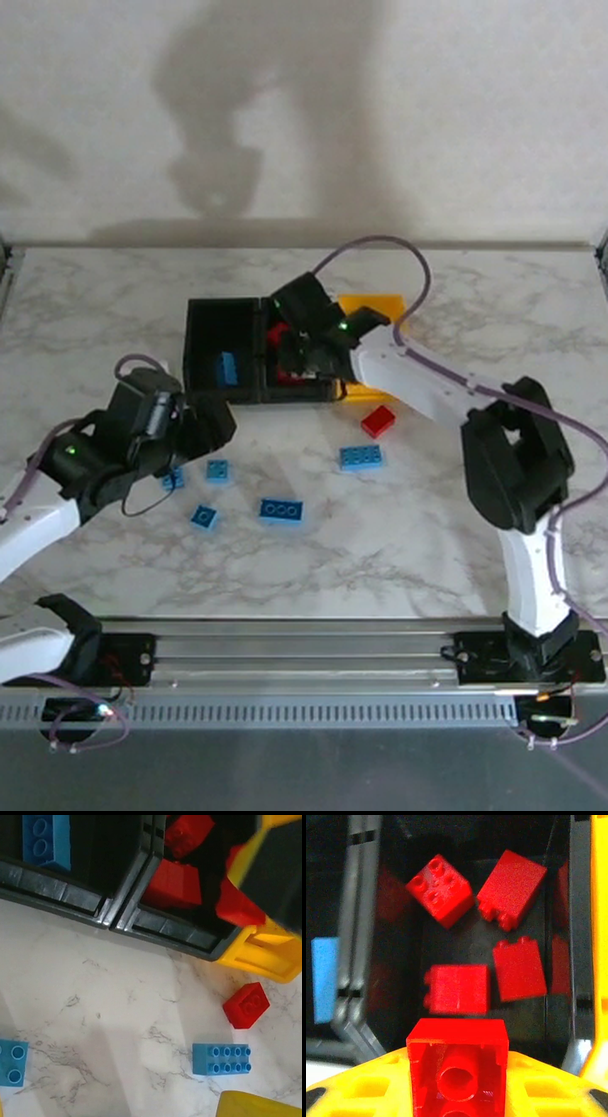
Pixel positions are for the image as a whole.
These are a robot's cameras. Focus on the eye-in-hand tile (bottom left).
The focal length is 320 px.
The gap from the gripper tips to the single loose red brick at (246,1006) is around 289 millimeters.
